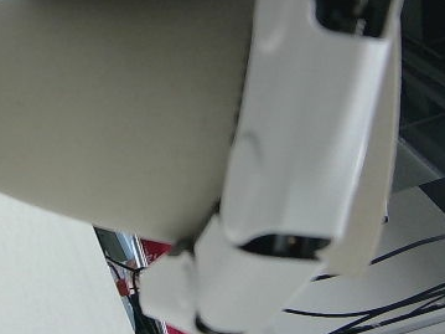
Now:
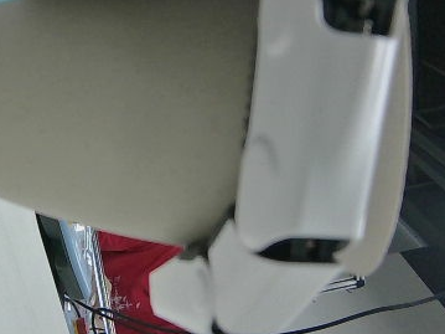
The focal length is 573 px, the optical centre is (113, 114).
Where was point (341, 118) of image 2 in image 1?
moved
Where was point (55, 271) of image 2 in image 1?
[98, 236]
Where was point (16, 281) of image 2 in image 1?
[70, 248]
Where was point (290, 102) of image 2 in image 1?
moved
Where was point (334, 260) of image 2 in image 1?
on the gripper
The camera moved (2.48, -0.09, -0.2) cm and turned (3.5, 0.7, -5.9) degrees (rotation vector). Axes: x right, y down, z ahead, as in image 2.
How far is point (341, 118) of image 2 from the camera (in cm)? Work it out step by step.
Match in image 1: it moved, so can't triangulate
Estimated depth ≈ 7.7 cm
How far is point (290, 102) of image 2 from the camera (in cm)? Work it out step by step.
Match in image 1: it moved, so can't triangulate
Estimated depth ≈ 7.9 cm
